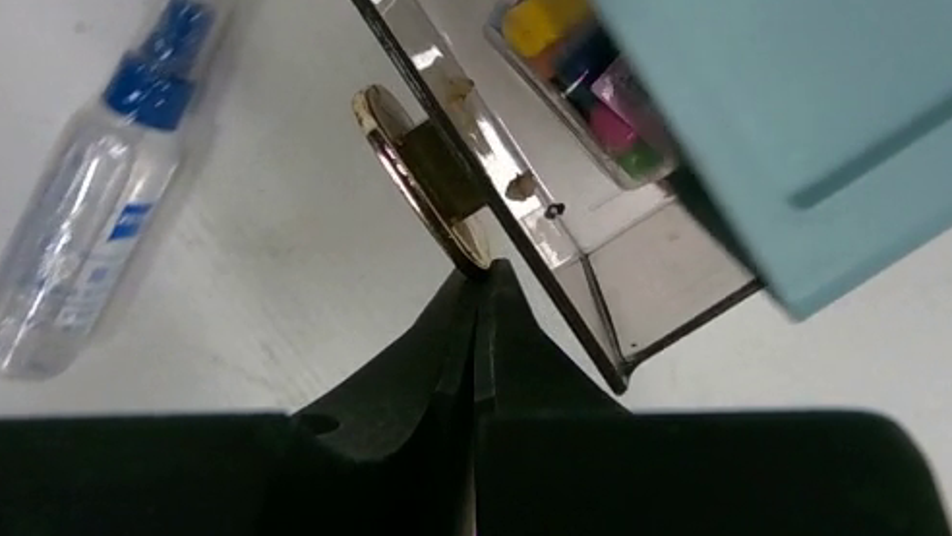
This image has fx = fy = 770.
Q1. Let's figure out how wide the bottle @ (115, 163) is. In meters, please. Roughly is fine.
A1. 0.03 m

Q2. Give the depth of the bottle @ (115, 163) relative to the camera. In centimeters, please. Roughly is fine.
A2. 23 cm

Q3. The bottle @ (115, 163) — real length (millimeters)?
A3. 130 mm

